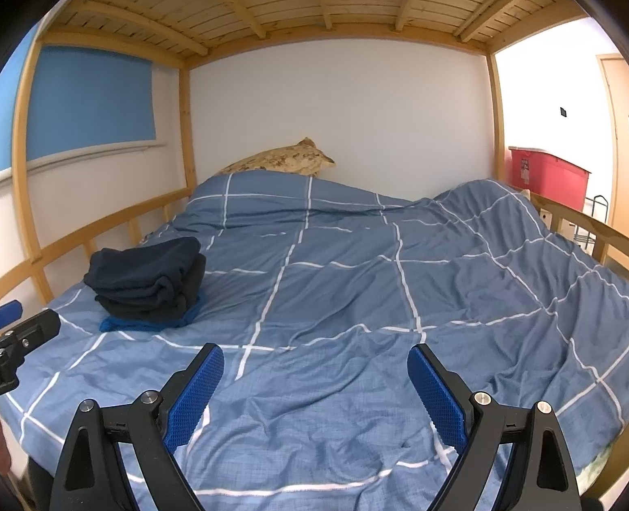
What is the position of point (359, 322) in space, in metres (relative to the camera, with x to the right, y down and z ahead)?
(0.081, 0.119, 0.433)

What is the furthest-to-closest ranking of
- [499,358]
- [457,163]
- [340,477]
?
[457,163] > [499,358] > [340,477]

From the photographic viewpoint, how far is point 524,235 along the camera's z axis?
0.660m

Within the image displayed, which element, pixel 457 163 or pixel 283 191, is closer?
pixel 283 191

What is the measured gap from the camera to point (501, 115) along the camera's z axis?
987 mm

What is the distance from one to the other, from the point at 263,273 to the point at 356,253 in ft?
0.839

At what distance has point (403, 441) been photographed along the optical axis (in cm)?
21.7

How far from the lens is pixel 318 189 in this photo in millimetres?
1041

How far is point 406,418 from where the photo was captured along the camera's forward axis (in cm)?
24.6

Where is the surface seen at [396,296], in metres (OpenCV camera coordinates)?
(0.181, 0.089, 0.529)

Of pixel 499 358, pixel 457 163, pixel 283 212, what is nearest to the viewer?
pixel 499 358

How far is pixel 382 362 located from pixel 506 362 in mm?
210

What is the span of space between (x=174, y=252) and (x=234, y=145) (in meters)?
1.139

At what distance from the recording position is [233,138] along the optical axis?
4.358 ft

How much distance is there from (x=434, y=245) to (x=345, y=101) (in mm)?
957

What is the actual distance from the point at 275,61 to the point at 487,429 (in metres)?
1.627

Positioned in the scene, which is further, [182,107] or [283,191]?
[182,107]

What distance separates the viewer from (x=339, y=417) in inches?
10.32

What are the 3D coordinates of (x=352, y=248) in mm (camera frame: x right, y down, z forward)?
(107, -21, 701)

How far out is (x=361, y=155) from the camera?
127.7 cm

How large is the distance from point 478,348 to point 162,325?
0.595m

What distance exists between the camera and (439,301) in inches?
19.27
